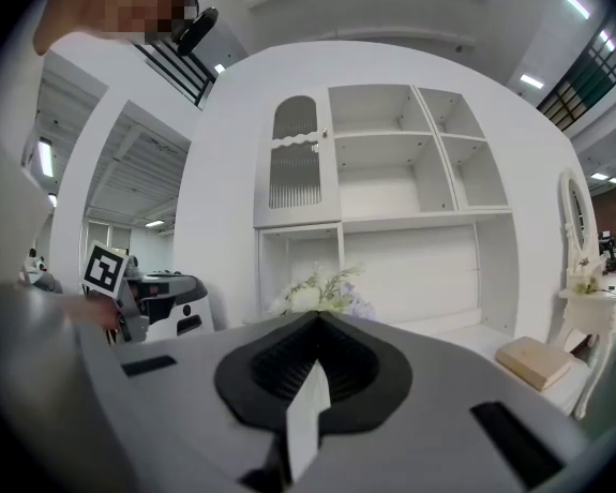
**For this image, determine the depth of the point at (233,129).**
approx. 1057 millimetres

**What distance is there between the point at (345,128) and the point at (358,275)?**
approx. 759 millimetres

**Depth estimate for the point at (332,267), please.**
approx. 715 millimetres

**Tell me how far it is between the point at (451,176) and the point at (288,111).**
approx. 659 millimetres

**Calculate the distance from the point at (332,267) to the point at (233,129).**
approx. 1291 millimetres

